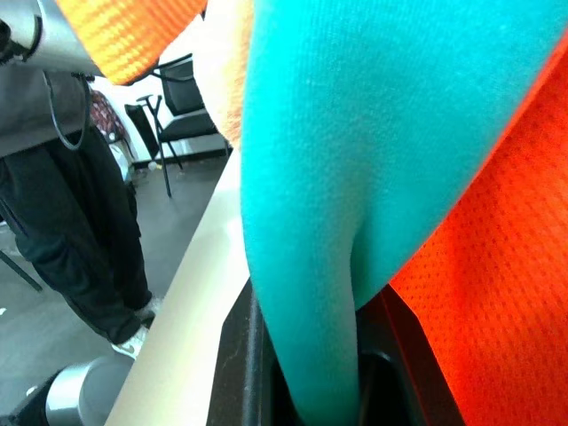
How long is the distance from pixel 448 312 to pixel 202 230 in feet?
1.117

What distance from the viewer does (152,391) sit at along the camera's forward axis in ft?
0.774

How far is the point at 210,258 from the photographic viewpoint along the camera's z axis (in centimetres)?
35.3

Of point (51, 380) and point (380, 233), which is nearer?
point (380, 233)

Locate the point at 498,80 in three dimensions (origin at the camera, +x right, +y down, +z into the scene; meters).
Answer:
(0.033, -0.020, 0.053)

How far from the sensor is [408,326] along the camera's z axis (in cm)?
6.4

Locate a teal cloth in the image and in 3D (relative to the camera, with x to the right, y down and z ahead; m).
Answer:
(310, 223), at (0.005, 0.002, 0.053)

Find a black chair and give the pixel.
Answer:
(186, 97)

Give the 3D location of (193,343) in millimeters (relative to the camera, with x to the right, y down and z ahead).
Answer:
(-65, 99, 263)

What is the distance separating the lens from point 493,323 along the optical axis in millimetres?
83

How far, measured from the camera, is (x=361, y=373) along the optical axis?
61 mm

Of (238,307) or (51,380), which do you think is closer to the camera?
(238,307)

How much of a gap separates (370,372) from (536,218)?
0.160 feet

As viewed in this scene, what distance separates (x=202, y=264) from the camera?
347mm

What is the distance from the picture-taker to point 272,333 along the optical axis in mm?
56

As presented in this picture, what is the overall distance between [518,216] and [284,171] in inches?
2.24

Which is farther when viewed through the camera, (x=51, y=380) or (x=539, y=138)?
(x=51, y=380)

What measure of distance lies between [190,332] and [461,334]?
22.7 centimetres

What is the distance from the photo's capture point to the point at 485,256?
0.275ft
